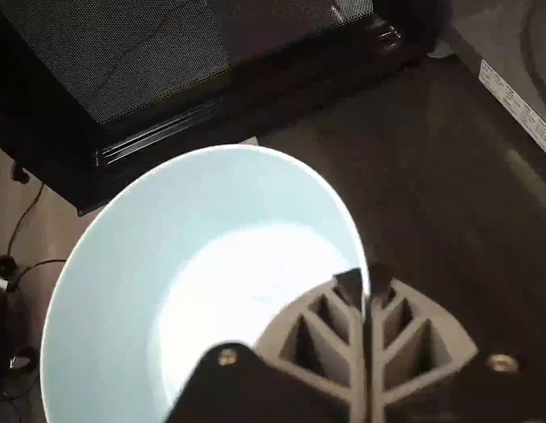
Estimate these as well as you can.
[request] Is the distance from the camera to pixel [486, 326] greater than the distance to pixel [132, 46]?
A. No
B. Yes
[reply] A
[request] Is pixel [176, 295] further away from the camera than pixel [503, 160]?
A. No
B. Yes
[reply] A
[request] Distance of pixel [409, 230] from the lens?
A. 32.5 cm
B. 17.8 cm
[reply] A
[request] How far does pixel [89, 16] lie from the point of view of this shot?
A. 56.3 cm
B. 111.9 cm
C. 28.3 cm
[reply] C
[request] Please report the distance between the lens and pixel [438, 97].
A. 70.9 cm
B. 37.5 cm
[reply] B
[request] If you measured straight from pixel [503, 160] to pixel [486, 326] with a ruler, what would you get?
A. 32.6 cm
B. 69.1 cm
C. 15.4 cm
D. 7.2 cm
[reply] C
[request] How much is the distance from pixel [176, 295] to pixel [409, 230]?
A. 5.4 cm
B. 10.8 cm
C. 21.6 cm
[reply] C
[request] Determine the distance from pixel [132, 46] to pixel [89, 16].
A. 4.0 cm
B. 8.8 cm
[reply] A
